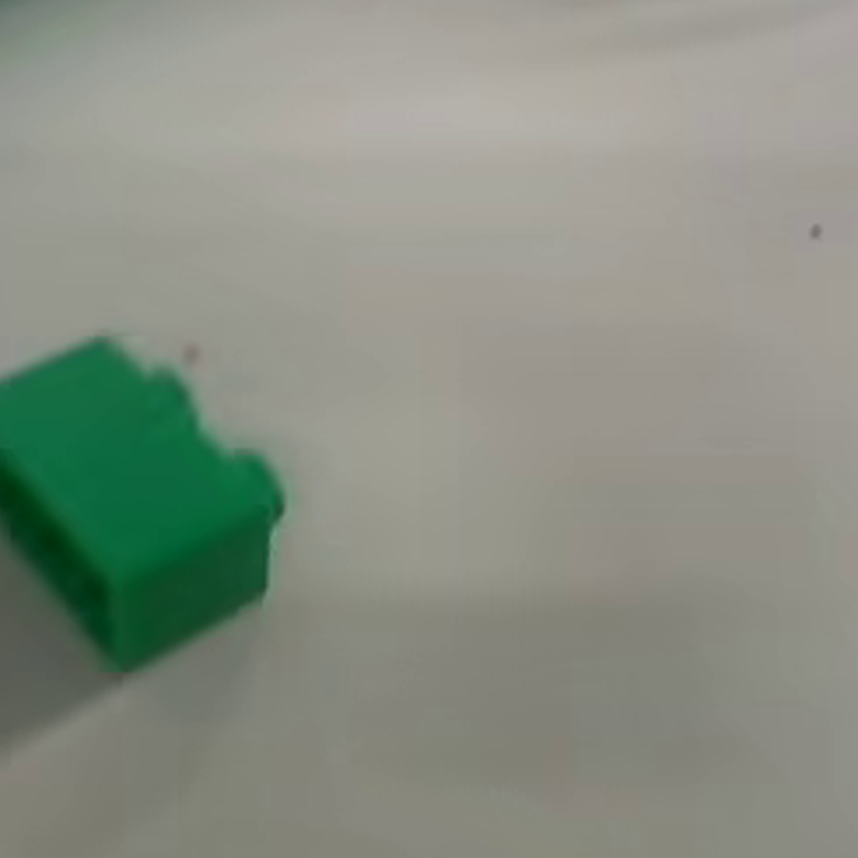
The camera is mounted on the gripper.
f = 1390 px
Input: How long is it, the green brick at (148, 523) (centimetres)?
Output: ~3.4 cm
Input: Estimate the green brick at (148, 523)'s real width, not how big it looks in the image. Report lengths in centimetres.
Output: ~2.2 cm
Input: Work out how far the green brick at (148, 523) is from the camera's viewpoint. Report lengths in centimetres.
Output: ~13.5 cm
